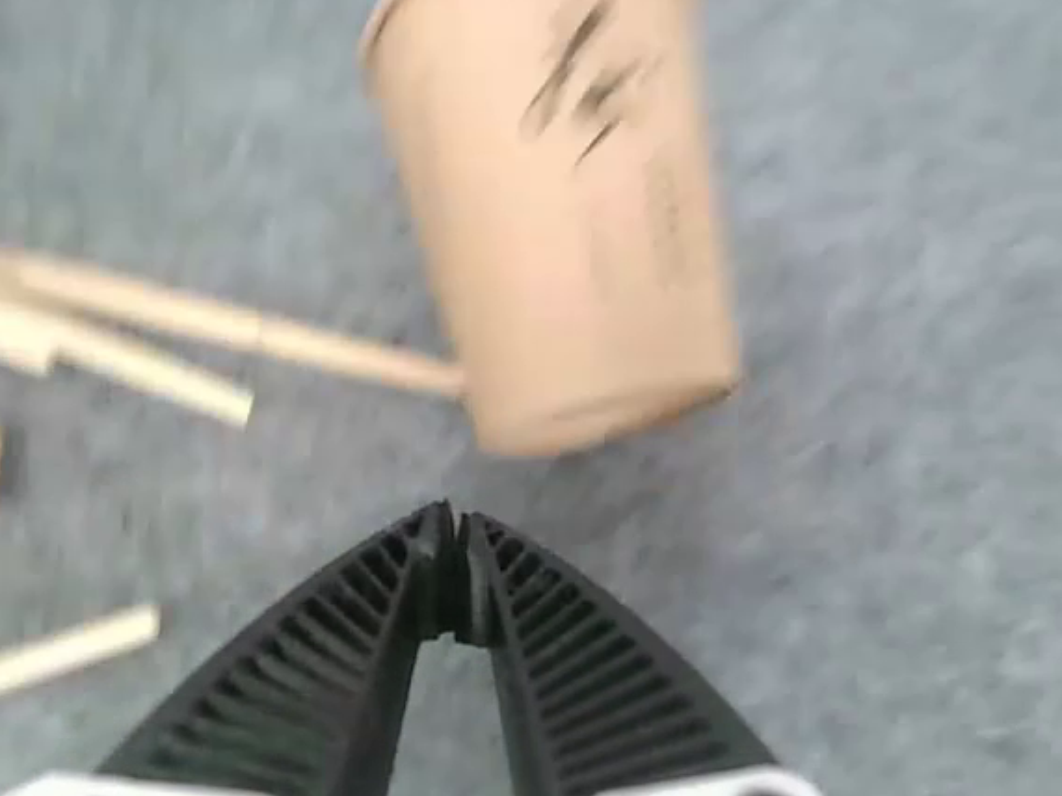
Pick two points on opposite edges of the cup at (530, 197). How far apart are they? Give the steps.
Actual size ~ 5.7 cm
Opposite edges: (412, 211), (709, 176)
Size in the image = sqrt((709 - 412)**2 + (211 - 176)**2) = 299 px
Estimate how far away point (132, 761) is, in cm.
7.9
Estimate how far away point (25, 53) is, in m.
0.202
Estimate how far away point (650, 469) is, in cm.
19.3
